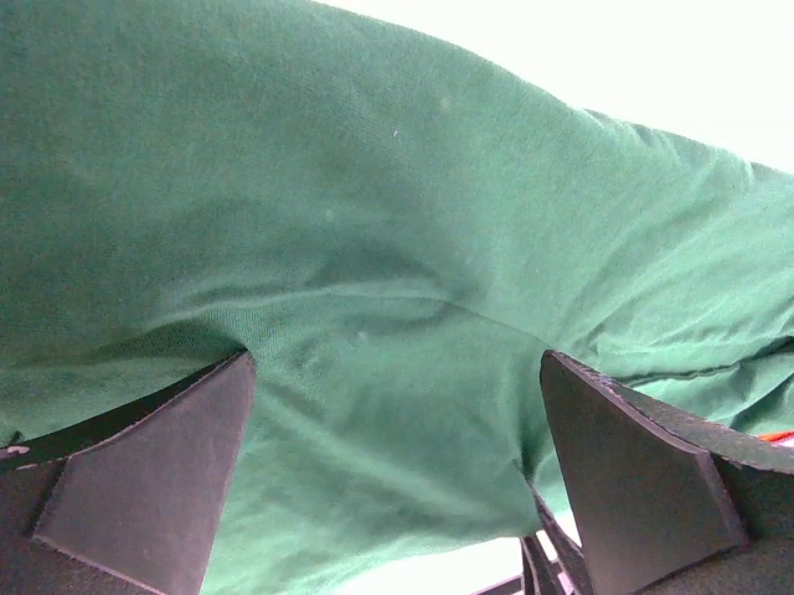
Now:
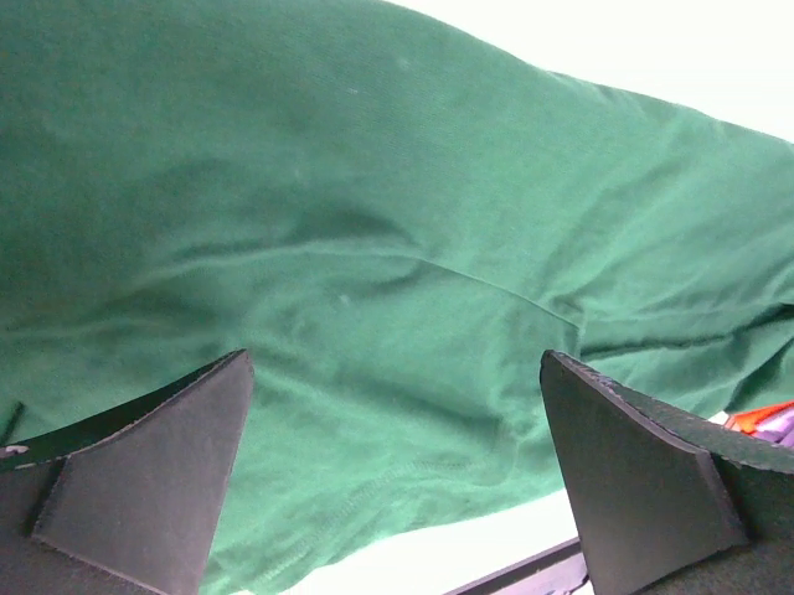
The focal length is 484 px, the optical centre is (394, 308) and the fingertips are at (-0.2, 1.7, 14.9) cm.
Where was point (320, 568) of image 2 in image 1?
out of view
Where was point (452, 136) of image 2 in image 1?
[487, 180]
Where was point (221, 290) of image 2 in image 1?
[237, 331]
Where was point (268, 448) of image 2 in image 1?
[267, 494]
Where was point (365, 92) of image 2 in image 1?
[407, 134]
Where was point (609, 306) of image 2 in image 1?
[624, 341]
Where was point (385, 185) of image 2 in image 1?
[419, 227]
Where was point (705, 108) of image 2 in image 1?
[738, 151]
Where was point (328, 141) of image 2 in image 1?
[365, 184]
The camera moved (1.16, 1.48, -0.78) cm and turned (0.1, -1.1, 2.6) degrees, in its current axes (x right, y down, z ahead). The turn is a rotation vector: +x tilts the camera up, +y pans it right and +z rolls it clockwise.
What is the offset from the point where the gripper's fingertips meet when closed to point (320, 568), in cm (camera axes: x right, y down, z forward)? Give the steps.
Same point in image 1: out of view, so can't triangulate
Estimated depth: about 27.4 cm
Right of the camera = (x - centre x) * depth / focal length = (320 - 394) * 27.4 / 484 = -4.2 cm
Down from the camera = (y - centre y) * depth / focal length = (568 - 308) * 27.4 / 484 = 14.7 cm
From the fingertips = (right, down, depth) - fingertips = (-4.2, 14.7, 27.4) - (-0.2, 1.7, 14.9) = (-4.0, 13.0, 12.5) cm
Would the fingertips close on that exact spot? no
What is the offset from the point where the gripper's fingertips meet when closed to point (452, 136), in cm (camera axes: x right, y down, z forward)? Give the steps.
Same point in image 1: (487, 180)
Lens distortion: small
Corrected for the turn = (487, 180) rotated by (-0.1, 1.1, -2.6) degrees = (491, 176)
Disparity in y = 176 - 136 = 40 px
Pixels from centre = 176 - 308 = -132 px
Depth = (focal length * move down - pixels from centre * move ahead) / disparity = (484 * 1.48 - (-132) * (-0.78)) / 40 = (716.32 - 102.96) / 40 = 613.36 / 40 = 15.3 cm
Right of the camera = (x - centre x) * depth / focal length = (452 - 394) * 15.3 / 484 = 1.8 cm
Down from the camera = (y - centre y) * depth / focal length = (136 - 308) * 15.3 / 484 = -5.4 cm
From the fingertips = (right, down, depth) - fingertips = (1.8, -5.4, 15.3) - (-0.2, 1.7, 14.9) = (2.0, -7.1, 0.4) cm
Would the fingertips close on that exact spot? no
